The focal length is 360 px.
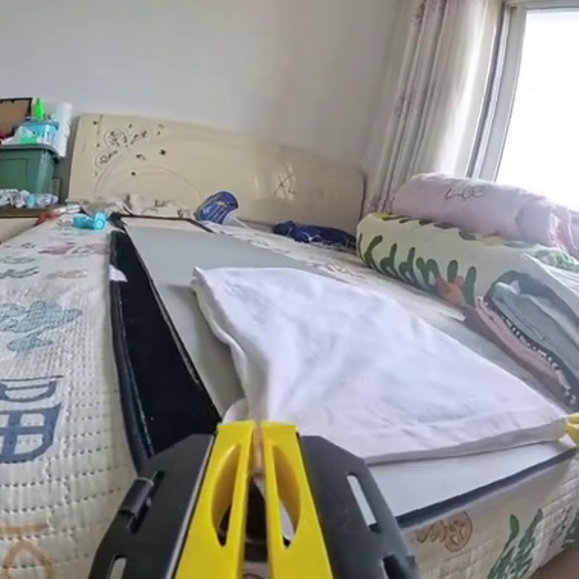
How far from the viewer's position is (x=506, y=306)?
1048 millimetres

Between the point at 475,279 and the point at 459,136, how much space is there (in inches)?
76.03

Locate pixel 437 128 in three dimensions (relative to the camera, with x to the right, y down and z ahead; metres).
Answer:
(1.219, -1.419, 2.882)

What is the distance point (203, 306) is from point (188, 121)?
3152mm

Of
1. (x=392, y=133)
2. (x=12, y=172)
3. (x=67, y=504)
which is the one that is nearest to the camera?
(x=67, y=504)

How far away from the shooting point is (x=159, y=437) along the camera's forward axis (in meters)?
0.241

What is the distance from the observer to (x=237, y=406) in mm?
302

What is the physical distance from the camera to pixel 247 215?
3.435 metres

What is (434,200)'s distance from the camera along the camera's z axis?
2.142 metres

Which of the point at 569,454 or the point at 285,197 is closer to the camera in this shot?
the point at 569,454

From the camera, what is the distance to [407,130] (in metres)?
3.122

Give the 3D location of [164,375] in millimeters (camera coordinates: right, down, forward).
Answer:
(-125, 82, 340)

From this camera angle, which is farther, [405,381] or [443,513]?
[405,381]

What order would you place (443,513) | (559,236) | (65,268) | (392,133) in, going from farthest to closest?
(392,133) > (559,236) > (65,268) > (443,513)

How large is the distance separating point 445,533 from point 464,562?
77 mm

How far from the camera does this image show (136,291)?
621 millimetres

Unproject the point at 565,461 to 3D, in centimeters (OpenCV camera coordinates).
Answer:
(39.4, 19.8, 37.9)

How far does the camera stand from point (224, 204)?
3220 millimetres

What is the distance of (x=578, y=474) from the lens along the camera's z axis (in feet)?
1.451

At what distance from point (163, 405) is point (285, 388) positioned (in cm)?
11.6

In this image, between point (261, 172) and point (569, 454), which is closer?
point (569, 454)

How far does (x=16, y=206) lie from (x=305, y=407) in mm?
2717

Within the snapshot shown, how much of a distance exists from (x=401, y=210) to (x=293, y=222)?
1.117 metres
